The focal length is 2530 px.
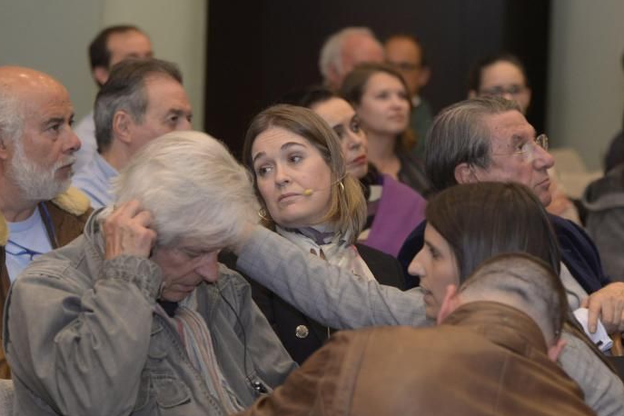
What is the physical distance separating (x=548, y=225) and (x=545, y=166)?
2062 mm

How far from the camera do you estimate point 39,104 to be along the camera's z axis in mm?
7678

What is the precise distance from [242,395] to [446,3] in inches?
460

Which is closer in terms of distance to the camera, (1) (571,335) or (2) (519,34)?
(1) (571,335)

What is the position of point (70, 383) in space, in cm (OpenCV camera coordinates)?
(-47, 34, 487)

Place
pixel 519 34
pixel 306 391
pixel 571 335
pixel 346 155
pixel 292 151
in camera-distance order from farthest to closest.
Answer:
pixel 519 34 > pixel 346 155 > pixel 292 151 > pixel 571 335 > pixel 306 391

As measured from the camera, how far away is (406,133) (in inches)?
457

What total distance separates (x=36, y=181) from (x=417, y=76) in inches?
306

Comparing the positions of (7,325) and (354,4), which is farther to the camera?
(354,4)

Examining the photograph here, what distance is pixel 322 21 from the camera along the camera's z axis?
54.9 feet

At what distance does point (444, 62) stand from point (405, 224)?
8257 millimetres

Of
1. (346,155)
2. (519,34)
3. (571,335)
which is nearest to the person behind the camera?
(571,335)

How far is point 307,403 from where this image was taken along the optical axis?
3.93m

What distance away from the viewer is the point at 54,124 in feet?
25.4

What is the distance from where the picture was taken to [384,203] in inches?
357

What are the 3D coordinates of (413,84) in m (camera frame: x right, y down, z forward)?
(0.59, -0.72, 14.74)

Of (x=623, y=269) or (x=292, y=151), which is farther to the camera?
(x=623, y=269)

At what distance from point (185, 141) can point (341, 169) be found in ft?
4.92

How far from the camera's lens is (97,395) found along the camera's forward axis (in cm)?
483

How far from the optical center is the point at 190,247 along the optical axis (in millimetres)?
5285

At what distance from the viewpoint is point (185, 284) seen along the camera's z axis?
543 centimetres

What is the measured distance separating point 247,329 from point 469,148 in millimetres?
1370

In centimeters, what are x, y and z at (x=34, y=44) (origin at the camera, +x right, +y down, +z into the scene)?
(-128, -75, 1159)
